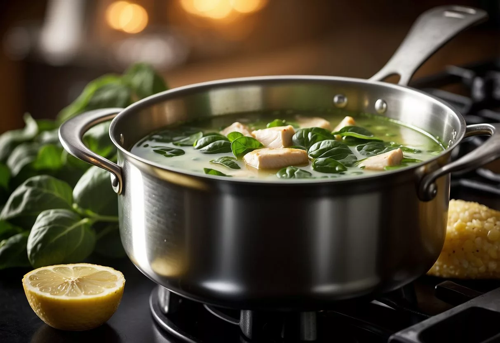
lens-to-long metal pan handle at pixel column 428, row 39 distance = 78.1 cm
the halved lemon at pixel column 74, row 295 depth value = 60.8 cm
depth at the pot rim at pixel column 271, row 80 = 75.1 cm
